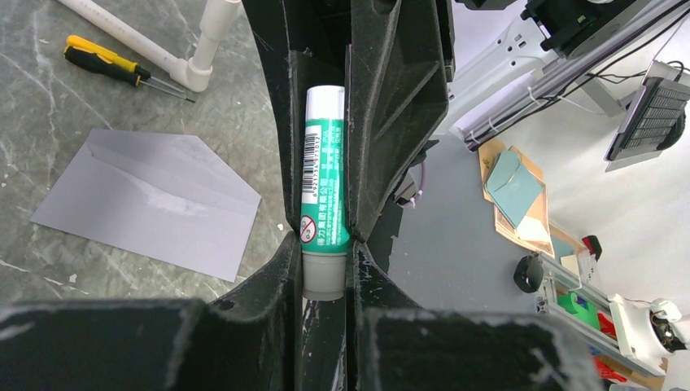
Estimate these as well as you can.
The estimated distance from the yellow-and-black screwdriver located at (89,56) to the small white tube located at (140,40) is 0.07m.
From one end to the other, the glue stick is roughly 0.08m.
